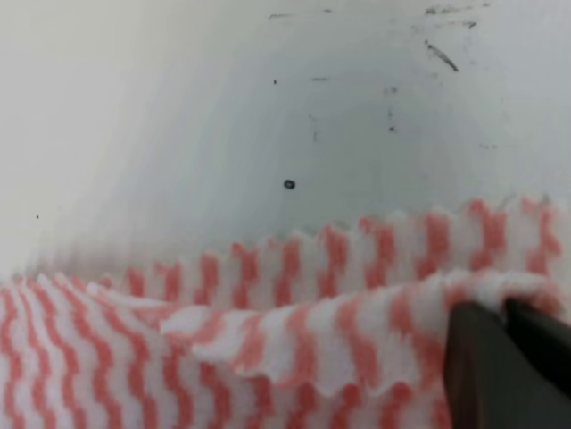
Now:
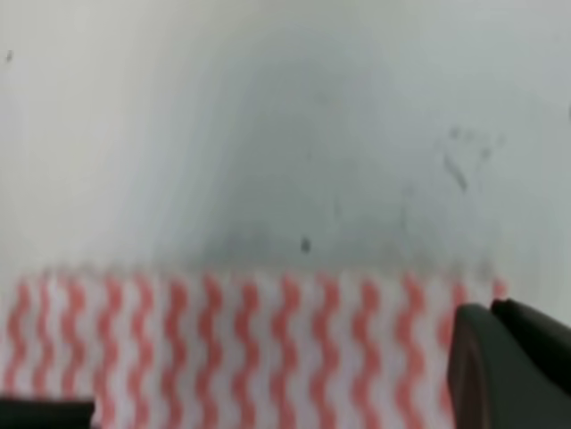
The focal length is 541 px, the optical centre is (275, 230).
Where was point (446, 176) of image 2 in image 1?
[430, 64]
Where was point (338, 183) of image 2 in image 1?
[310, 105]
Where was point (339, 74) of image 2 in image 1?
out of view
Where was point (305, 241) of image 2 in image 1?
[286, 180]
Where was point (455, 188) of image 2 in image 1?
[443, 74]
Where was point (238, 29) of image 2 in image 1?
out of view
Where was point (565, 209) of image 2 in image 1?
out of view
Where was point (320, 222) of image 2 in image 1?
[299, 153]
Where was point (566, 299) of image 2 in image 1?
out of view
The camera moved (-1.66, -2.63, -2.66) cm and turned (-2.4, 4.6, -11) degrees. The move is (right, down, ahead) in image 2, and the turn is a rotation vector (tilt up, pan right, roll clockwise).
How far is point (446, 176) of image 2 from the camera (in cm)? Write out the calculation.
Match in image 1: (430, 64)
Lens distortion: small
With the camera's turn undone = (430, 64) rotated by (2.4, -4.6, 11) degrees = (416, 71)
Disparity in y = 71 − 176 = -105 px
Pixels from centre = 71 − 230 = -159 px
Depth = (focal length × move down − pixels from centre × move ahead) / disparity = (541 × (-2.63) − (-159) × (-2.66)) / (-105) = (-1422.83 − 422.94) / (-105) = -1845.77 / (-105) = 17.6 cm
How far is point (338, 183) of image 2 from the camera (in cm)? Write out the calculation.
Match in image 1: (310, 105)
Lens distortion: small
With the camera's turn undone = (310, 105) rotated by (2.4, -4.6, 11) degrees = (292, 86)
Disparity in y = 86 − 183 = -97 px
Pixels from centre = 86 − 230 = -144 px
Depth = (focal length × move down − pixels from centre × move ahead) / disparity = (541 × (-2.63) − (-144) × (-2.66)) / (-97) = (-1422.83 − 383.04) / (-97) = -1805.87 / (-97) = 18.6 cm
